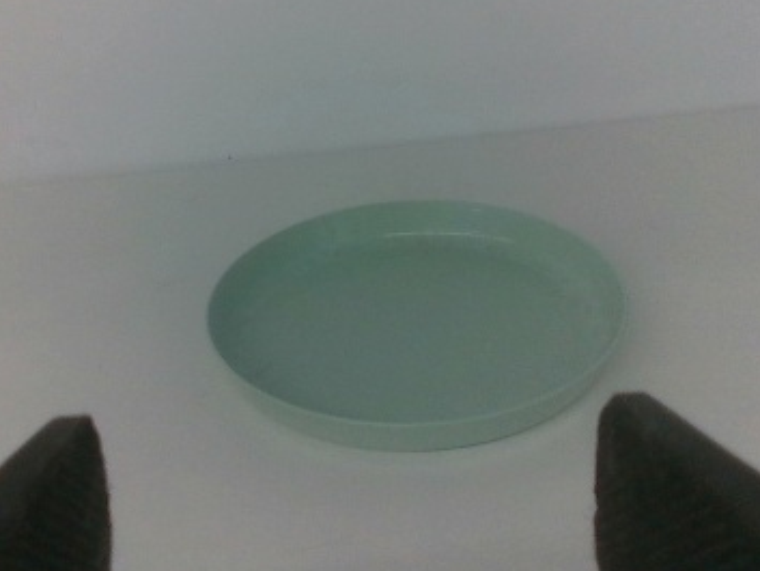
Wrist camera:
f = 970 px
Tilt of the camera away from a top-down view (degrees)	60
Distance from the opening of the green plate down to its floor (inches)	0.6
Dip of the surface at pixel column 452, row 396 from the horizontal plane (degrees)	0
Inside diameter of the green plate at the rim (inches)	7.5
